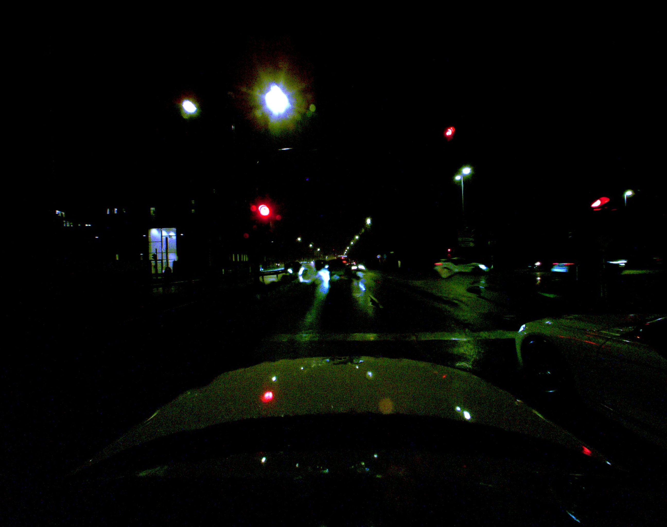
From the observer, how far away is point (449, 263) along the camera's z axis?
23.2 meters

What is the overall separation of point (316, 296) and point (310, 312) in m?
3.59

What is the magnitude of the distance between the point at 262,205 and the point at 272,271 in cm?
1000

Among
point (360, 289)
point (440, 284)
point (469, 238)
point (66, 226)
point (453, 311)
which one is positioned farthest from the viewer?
point (469, 238)

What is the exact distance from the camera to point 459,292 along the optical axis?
11.6 m

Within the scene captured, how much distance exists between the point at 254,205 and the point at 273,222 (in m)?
0.85

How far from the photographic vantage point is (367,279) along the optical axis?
804 inches

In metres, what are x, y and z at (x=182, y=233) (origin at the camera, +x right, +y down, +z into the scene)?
(-26.53, -4.86, 42.58)

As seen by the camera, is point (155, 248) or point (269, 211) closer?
point (269, 211)

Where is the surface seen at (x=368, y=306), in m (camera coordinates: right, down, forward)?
(1.05, 1.50, 8.63)

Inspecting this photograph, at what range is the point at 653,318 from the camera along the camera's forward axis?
1.98m

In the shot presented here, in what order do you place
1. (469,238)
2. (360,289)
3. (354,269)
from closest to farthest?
(360,289) < (354,269) < (469,238)

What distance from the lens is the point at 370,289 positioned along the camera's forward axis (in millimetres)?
13953

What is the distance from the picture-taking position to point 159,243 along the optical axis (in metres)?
28.0

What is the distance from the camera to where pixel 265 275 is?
17.7 metres

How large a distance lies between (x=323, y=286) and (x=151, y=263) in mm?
28669

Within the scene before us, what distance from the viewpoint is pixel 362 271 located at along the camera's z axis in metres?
22.8

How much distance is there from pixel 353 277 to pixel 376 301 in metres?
13.1

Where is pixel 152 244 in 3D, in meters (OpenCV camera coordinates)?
(-20.62, -1.94, 27.79)

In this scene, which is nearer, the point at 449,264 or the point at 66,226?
the point at 66,226

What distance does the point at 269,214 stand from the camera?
885 centimetres

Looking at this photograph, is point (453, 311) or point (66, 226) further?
point (453, 311)

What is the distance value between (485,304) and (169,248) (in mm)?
31725
